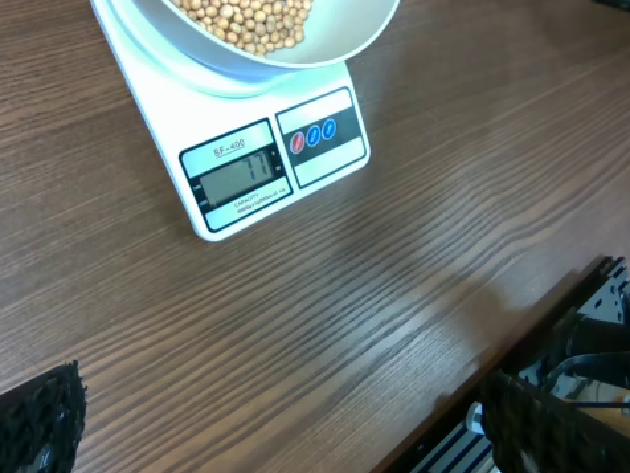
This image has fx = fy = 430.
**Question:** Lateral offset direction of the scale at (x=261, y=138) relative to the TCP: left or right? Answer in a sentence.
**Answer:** Compared with the jaws, the scale is off to the left.

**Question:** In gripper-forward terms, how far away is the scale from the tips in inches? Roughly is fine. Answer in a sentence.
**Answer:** The scale lies ahead of the gripper tips, along the gripper axis, by 8 inches.

